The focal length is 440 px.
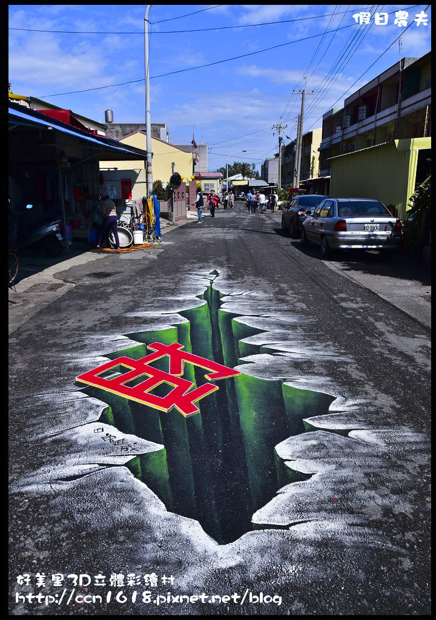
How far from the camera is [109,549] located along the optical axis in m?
2.55

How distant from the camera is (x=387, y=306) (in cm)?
769

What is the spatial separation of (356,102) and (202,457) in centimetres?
4871

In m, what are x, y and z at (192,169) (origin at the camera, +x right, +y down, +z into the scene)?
(-2.92, -15.95, 49.56)

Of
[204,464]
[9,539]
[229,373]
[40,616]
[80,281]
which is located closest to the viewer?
[40,616]

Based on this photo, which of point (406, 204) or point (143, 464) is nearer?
point (143, 464)

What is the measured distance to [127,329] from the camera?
6.54 metres

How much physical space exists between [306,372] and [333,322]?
2092 millimetres

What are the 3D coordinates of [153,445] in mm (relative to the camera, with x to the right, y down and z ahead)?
(-529, 1111, 3590)

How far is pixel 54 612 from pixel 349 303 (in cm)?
683

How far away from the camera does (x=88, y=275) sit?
1070cm

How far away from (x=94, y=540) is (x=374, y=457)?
7.03ft

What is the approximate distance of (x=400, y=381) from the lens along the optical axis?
4.75 meters

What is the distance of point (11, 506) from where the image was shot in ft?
9.53

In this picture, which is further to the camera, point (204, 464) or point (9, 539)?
point (204, 464)

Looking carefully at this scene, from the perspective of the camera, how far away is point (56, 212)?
14.8 m

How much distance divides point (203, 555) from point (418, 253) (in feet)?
37.8

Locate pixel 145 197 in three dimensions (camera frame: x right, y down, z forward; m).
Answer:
(-3.01, -4.67, 18.17)

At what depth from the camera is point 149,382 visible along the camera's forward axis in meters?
4.77

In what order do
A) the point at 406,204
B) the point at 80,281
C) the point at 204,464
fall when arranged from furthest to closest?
the point at 406,204 > the point at 80,281 > the point at 204,464

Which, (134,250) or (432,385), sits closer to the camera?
(432,385)

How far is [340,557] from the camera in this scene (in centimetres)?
249

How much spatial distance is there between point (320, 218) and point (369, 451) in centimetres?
1072
